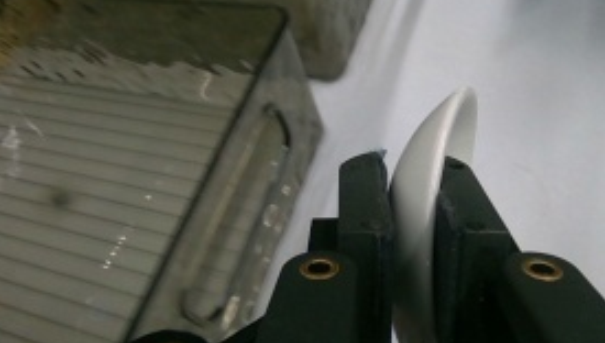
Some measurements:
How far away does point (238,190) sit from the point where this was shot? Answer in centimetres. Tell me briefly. Roughly 18.3 centimetres.
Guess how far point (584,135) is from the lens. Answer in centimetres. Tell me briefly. About 21.4 centimetres.
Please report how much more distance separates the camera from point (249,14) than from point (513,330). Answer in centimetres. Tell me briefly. It's 13.7 centimetres deeper.
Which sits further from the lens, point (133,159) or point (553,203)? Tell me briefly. Point (133,159), by depth.
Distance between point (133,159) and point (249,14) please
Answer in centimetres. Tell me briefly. My estimate is 11.7 centimetres.
